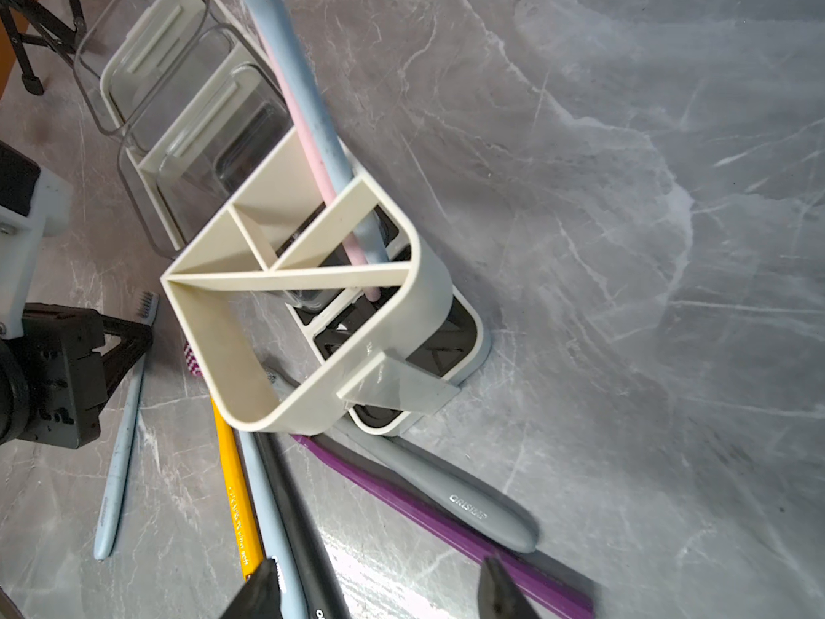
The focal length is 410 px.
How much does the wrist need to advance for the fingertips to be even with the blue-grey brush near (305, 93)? About 0.04 meters, forward only.
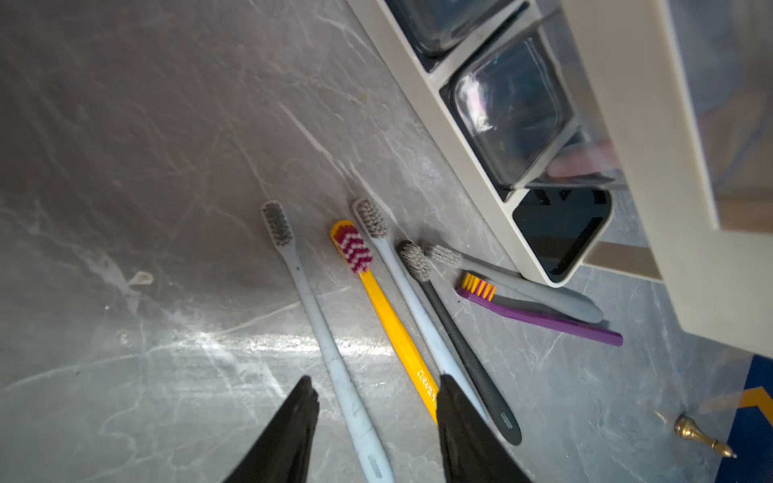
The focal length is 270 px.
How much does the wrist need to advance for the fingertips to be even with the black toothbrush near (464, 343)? About 0.06 meters, forward only.
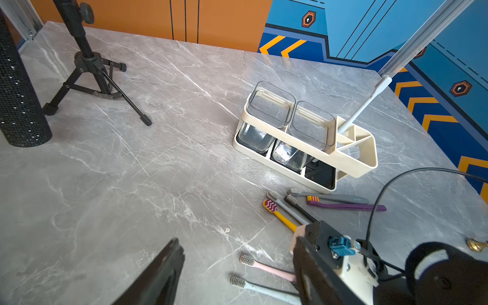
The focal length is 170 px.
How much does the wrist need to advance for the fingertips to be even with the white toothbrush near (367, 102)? About 0.21 meters, forward only.
